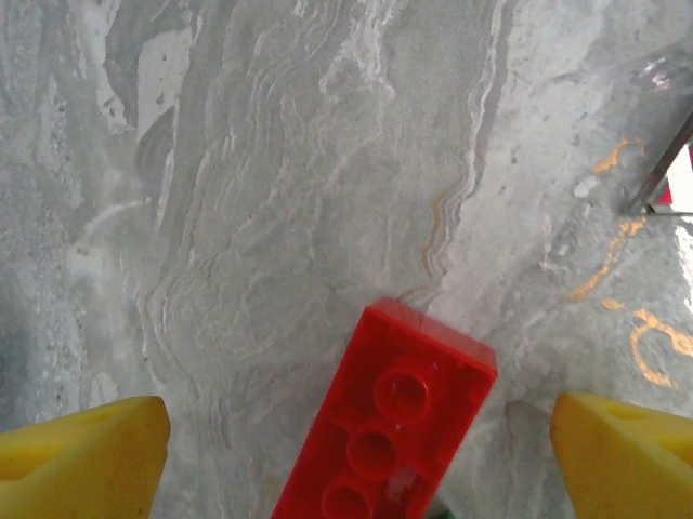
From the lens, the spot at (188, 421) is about 0.14 metres away.
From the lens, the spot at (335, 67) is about 0.12 metres away.
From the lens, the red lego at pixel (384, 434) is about 0.10 metres away.
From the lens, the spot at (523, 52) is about 0.10 metres away.
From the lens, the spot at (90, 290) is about 0.15 metres away.
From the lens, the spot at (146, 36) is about 0.14 metres away.
